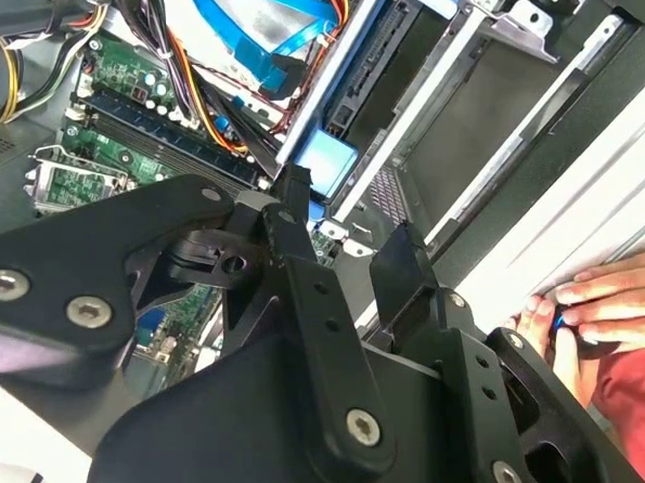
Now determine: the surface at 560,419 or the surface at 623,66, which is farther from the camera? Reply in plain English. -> Measured from the camera, the farther of the surface at 560,419 and the surface at 623,66 is the surface at 623,66.
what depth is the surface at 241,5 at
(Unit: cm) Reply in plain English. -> From the viewpoint of this photo, the surface at 241,5 is 30.4 cm away.
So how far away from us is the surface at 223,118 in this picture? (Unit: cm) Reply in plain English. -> The distance from the camera to the surface at 223,118 is 29.3 cm.
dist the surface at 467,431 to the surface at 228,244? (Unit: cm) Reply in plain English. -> As the crow flies, the surface at 467,431 to the surface at 228,244 is 6.4 cm.
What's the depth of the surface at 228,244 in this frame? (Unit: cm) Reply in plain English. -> The range from the camera to the surface at 228,244 is 10.2 cm.
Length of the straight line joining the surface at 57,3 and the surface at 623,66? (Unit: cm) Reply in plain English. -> In the real scene, the surface at 57,3 and the surface at 623,66 are separated by 27.3 cm, point to point.
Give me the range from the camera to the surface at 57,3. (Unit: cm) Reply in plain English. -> The camera is separated from the surface at 57,3 by 23.0 cm.
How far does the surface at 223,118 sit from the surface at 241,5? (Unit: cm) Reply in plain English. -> As the crow flies, the surface at 241,5 to the surface at 223,118 is 8.5 cm.
